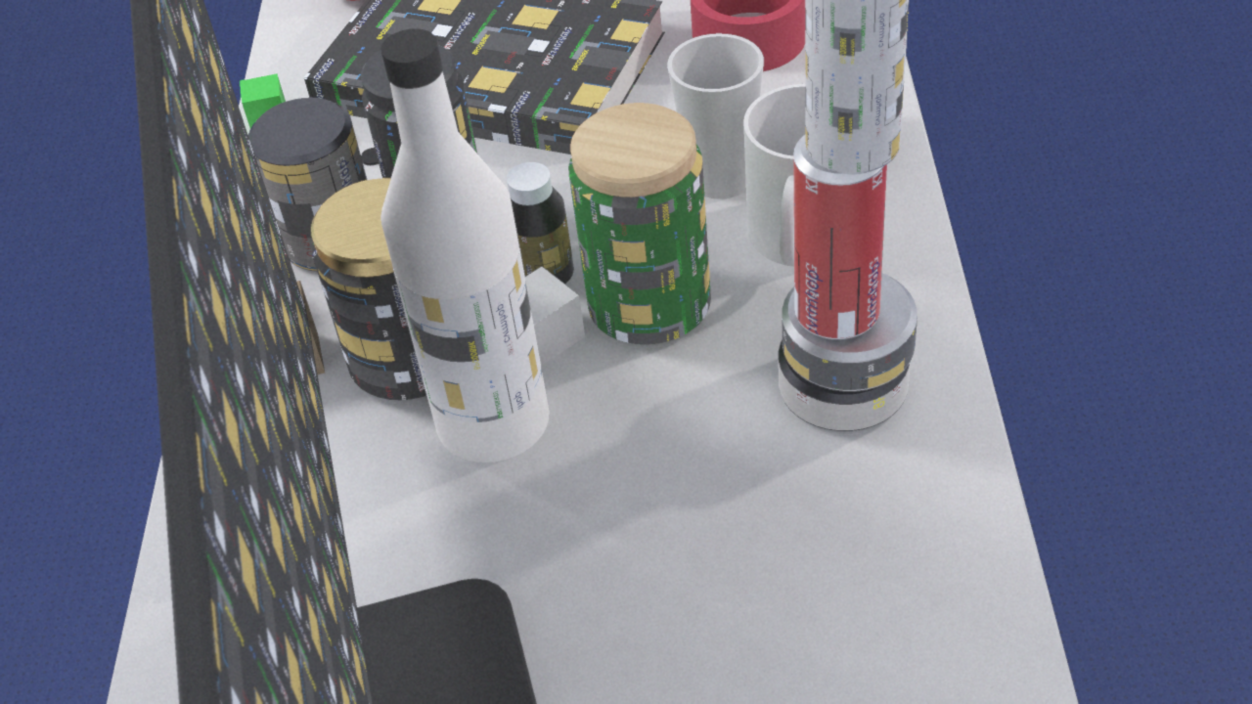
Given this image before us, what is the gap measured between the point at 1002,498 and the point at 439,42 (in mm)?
612

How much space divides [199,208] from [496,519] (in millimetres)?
425

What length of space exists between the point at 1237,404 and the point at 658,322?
4.161 ft

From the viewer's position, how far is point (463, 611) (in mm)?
922

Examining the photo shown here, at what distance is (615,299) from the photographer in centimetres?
103.9

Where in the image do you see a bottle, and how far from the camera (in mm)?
(459, 269), 887 mm

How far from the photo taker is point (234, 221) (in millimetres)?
705

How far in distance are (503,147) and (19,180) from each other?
163.7cm

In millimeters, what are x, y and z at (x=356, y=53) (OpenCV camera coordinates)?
(-222, -247, 1283)

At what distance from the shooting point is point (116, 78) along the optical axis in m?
2.76

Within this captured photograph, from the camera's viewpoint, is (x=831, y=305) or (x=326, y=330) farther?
(x=326, y=330)

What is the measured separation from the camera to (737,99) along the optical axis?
1.09 meters

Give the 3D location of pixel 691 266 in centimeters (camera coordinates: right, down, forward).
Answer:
(4.3, -5.7, 102.9)

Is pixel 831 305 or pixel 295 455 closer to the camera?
pixel 295 455

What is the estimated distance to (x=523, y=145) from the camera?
1231mm

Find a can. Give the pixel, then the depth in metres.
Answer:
(837, 247), 0.903 metres

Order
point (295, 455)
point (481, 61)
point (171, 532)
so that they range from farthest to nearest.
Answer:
point (481, 61) > point (295, 455) > point (171, 532)

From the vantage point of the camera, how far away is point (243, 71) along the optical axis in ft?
9.01

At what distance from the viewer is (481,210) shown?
0.88m
